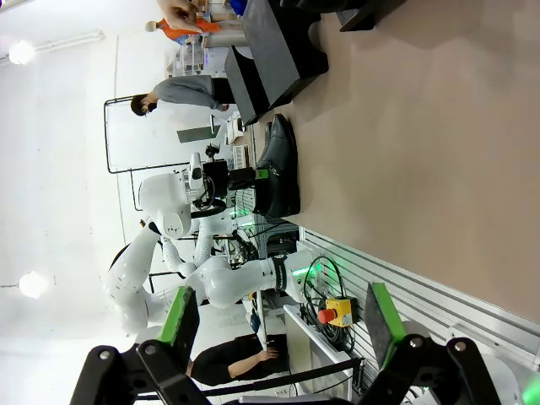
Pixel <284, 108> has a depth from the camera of 807 millimetres.
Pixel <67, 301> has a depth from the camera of 4292 millimetres.
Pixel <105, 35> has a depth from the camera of 4590 millimetres.
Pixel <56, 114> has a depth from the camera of 4359 millimetres.
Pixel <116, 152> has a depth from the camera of 4578 millimetres.
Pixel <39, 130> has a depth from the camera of 4245 millimetres.
